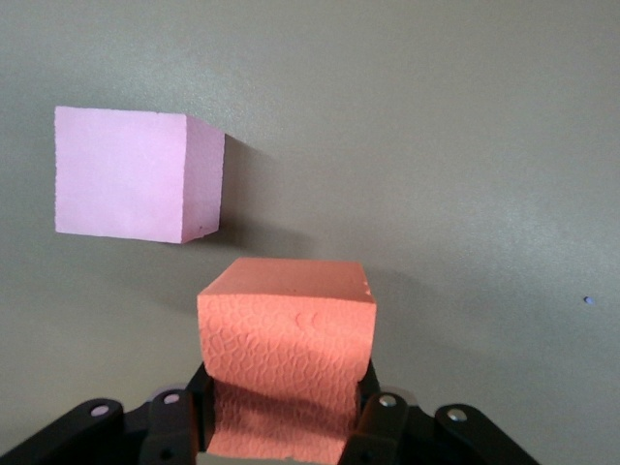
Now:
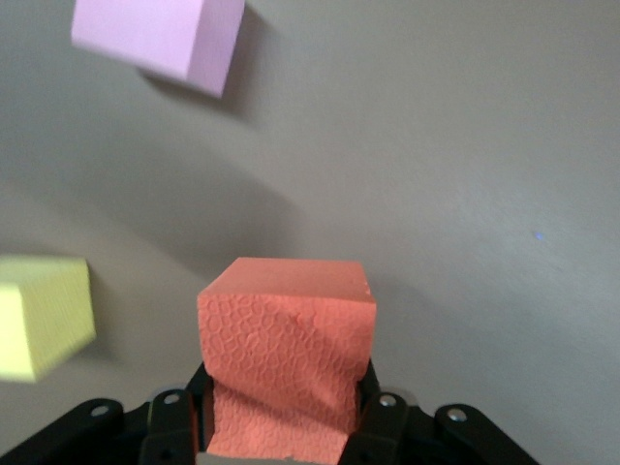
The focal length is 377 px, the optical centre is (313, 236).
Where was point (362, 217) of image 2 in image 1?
[397, 321]
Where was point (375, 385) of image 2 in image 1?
on the gripper
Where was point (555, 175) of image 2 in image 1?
[594, 233]
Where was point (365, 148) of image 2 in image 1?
[383, 250]
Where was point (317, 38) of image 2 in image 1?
[307, 152]
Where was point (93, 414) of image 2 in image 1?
on the gripper
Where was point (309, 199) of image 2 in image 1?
hidden
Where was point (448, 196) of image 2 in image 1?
[483, 279]
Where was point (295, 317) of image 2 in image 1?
moved
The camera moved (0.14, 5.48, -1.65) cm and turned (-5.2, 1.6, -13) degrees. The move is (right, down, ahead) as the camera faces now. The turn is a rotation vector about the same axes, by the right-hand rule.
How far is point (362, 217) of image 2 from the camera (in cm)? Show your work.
Same point in image 1: (397, 321)
Lens distortion: small
With the camera's turn undone = (397, 321) rotated by (5.2, -1.6, 13) degrees = (368, 301)
Disparity in y = 301 - 217 = 84 px
Pixels from centre = 301 - 236 = 65 px
Depth = (focal length · move down - pixels from centre · move ahead) / disparity = (377 · 5.48 - 65 · (-1.65)) / 84 = (2065.96 - (-107.25)) / 84 = 2173.21 / 84 = 25.9 cm
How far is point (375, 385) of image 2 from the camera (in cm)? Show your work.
Same point in image 1: it moves with the camera, so can't triangulate
Estimated depth ≈ 12.8 cm
